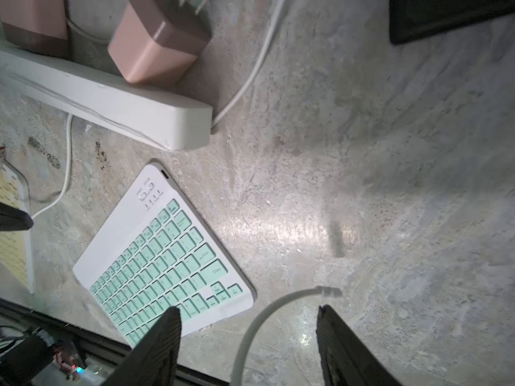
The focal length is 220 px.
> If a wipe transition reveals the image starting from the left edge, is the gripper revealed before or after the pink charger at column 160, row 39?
after
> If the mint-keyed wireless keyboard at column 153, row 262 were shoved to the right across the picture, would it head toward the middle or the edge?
the middle
